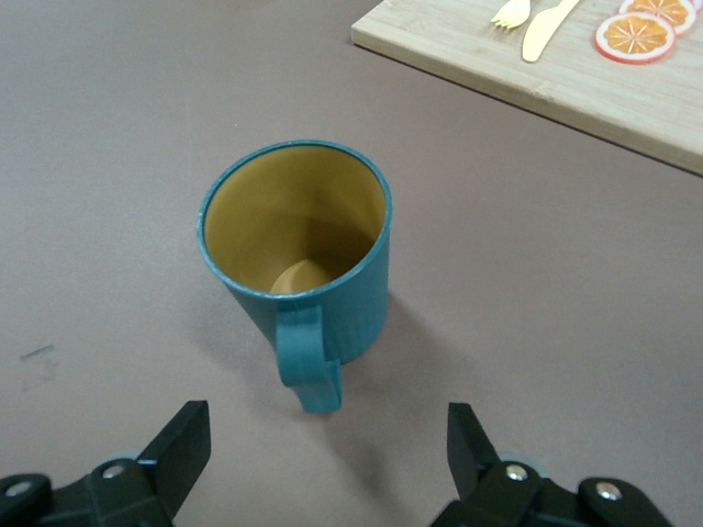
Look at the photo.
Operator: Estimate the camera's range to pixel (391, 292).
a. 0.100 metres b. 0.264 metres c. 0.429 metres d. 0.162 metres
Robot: b
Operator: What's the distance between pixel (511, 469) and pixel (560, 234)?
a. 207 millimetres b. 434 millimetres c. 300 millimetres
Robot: a
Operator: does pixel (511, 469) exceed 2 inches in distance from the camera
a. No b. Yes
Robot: b
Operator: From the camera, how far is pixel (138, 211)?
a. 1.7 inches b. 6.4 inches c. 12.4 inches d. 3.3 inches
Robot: c
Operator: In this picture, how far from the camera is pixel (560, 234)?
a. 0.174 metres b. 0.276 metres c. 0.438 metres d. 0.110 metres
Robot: b
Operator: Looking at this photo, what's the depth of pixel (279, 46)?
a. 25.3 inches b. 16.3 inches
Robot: b
